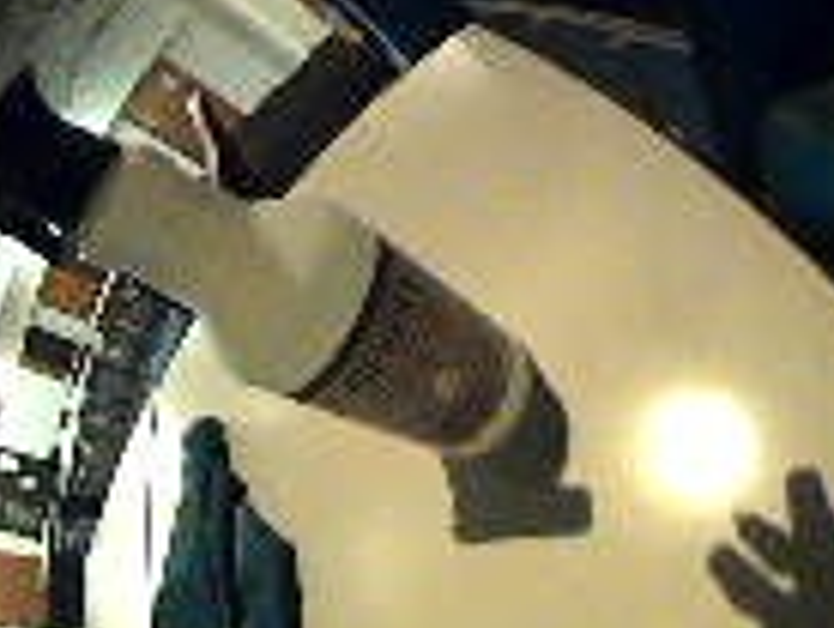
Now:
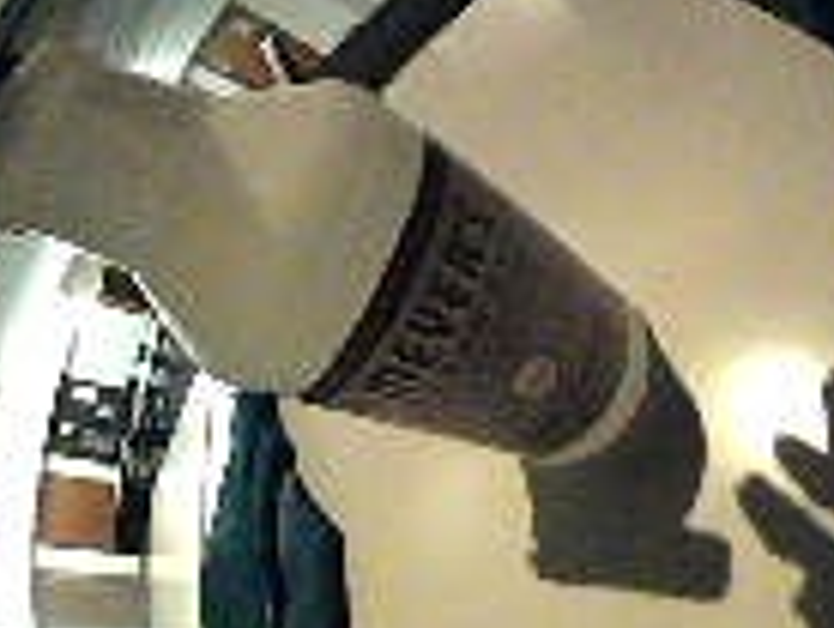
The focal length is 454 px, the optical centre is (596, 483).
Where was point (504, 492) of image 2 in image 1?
[430, 487]
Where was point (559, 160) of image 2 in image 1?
[464, 232]
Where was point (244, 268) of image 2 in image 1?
[277, 308]
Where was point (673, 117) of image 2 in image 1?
[549, 196]
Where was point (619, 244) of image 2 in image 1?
[509, 296]
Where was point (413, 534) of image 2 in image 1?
[358, 535]
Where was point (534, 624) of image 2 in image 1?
[459, 584]
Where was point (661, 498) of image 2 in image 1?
[544, 471]
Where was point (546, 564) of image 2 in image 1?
[465, 535]
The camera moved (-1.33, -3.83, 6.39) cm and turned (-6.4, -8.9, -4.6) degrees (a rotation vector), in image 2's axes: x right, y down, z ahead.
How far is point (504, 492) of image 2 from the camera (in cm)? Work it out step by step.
Same point in image 1: (430, 487)
Lens distortion: small
Corrected for the turn = (430, 487) rotated by (6.4, 8.9, 4.6) degrees = (508, 427)
Shift in y = 427 − 492 = -65 px
Pixels from centre = 427 − 483 = -56 px
Depth = (focal length × move down − pixels from centre × move ahead) ÷ shift = (454 × (-3.83) − (-56) × 6.39) ÷ (-65) = (-1738.82 − (-357.84)) ÷ (-65) = -1380.98 ÷ (-65) = 21.2 cm
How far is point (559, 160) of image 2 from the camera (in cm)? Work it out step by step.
Same point in image 1: (464, 232)
Lens distortion: too large to triangulate
Estimated depth ≈ 23.3 cm
